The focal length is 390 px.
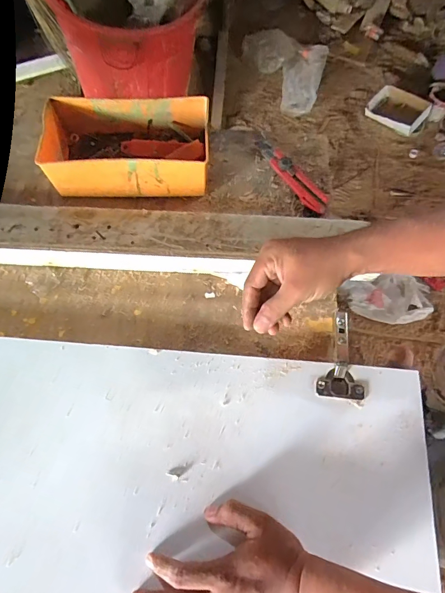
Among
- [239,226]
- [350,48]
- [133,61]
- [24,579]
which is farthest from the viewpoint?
[350,48]

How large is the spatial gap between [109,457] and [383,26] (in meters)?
2.367

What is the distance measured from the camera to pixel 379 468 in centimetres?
45.9

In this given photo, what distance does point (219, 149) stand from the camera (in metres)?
0.642

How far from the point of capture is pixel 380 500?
1.461 ft

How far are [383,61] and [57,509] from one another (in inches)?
87.84

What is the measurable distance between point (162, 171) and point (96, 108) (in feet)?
0.509

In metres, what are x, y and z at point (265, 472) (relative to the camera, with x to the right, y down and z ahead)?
(0.050, 0.205, 0.450)

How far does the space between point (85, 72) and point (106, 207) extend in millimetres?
1078

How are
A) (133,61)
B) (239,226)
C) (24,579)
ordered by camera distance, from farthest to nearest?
(133,61) > (239,226) > (24,579)

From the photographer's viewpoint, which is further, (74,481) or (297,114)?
(297,114)

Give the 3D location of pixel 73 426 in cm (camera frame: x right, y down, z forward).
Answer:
(-18.1, 15.8, 46.7)

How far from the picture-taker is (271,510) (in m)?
0.436

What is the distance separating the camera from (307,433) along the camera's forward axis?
0.469 metres

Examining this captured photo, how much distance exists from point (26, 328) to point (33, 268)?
91 millimetres

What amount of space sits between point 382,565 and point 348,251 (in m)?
0.345

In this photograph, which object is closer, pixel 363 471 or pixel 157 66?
pixel 363 471

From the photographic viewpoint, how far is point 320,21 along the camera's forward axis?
77.81 inches

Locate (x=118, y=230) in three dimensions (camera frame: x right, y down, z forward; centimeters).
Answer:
(-15.3, -9.8, 56.6)

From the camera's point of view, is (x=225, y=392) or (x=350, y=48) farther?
(x=350, y=48)

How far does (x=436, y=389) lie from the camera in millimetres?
728

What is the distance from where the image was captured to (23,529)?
433 mm

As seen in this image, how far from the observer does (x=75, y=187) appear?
0.576 metres
